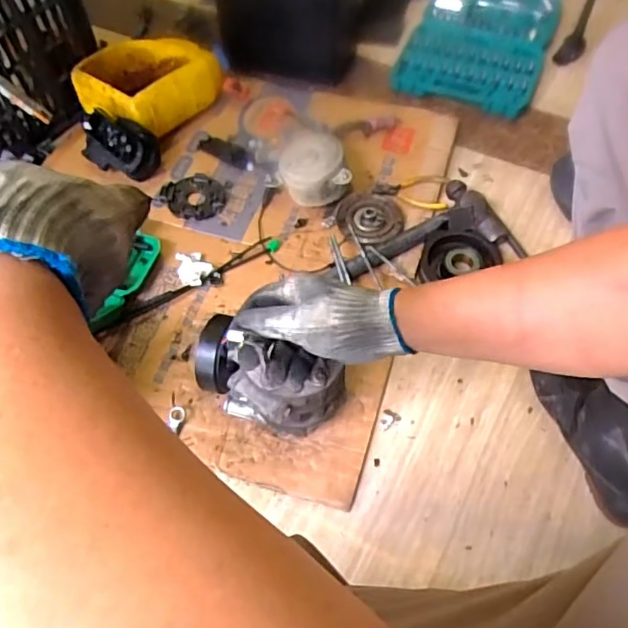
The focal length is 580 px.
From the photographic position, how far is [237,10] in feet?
3.189

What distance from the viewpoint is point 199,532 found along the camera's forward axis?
0.117 metres

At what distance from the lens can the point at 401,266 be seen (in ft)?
2.731

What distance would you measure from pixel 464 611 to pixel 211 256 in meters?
0.714

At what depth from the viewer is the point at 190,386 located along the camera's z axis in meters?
0.746

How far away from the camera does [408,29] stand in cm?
123.5

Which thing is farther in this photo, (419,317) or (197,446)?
(197,446)

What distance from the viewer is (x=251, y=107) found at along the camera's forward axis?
1.015 metres

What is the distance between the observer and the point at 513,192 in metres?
0.954

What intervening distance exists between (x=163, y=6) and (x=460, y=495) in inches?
42.27

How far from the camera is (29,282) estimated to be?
164 millimetres

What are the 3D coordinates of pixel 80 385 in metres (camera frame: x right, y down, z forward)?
(-0.057, 0.017, 0.142)

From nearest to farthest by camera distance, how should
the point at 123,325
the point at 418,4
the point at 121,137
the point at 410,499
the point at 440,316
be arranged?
1. the point at 440,316
2. the point at 410,499
3. the point at 123,325
4. the point at 121,137
5. the point at 418,4

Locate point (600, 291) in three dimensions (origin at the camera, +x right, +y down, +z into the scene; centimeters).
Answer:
(18.6, -1.4, 37.6)

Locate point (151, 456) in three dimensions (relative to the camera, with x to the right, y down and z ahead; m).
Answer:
(-0.037, 0.033, 0.131)

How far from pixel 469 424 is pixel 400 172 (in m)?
0.435

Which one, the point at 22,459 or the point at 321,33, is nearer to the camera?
the point at 22,459

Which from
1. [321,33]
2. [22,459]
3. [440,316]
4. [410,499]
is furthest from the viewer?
[321,33]

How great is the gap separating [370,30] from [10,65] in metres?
0.759

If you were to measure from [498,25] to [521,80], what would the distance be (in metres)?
0.204

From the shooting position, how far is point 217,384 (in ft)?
2.237

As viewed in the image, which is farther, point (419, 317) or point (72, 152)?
point (72, 152)

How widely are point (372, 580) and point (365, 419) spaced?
0.183m
